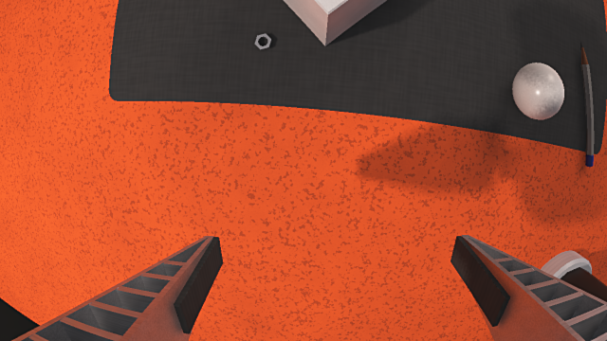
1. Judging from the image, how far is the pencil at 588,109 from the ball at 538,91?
Around 9.8 centimeters
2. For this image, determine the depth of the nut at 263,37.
Around 17.4 centimeters
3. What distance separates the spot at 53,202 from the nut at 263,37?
Around 25.3 centimeters
